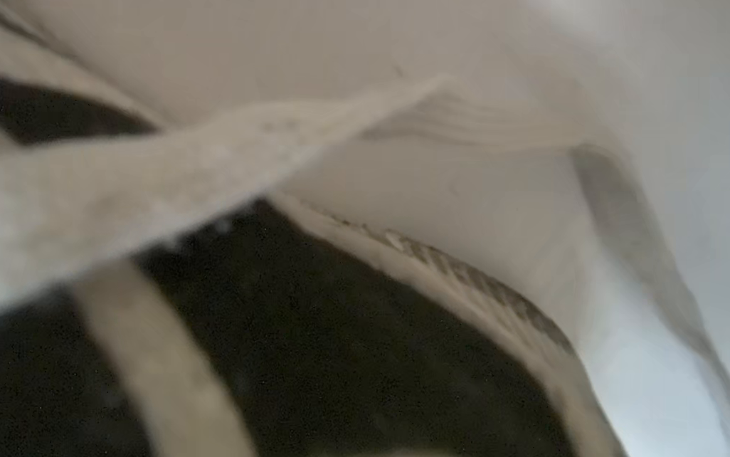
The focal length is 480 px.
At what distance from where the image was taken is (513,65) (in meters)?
0.106

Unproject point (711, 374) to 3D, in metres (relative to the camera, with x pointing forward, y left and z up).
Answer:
(0.144, -0.088, -0.035)

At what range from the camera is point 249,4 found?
89mm

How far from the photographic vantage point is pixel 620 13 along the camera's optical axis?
0.106 m

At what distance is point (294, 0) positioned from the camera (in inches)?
3.57

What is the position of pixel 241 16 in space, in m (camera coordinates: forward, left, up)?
(0.089, 0.024, 0.039)

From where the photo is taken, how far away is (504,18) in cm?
10.1

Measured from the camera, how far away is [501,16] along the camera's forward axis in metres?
0.101

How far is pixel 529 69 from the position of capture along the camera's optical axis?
0.107 meters

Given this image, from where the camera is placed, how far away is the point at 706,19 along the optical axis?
0.110 meters

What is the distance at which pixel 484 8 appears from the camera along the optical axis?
10.0cm
